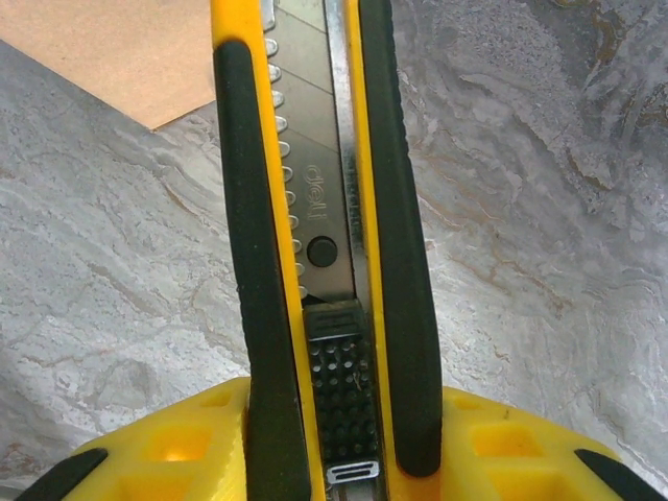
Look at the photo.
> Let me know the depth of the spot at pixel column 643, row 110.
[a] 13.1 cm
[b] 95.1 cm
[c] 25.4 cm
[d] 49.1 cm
c
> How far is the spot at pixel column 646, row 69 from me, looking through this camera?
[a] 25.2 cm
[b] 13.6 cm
a
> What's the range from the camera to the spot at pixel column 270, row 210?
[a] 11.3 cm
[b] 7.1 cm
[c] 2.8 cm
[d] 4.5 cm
b
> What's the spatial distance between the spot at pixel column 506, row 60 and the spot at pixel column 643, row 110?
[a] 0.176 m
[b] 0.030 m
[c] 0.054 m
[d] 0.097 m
d
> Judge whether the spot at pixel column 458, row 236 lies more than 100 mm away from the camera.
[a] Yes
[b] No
a
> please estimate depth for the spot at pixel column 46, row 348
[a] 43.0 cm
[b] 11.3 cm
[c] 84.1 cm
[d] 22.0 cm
d
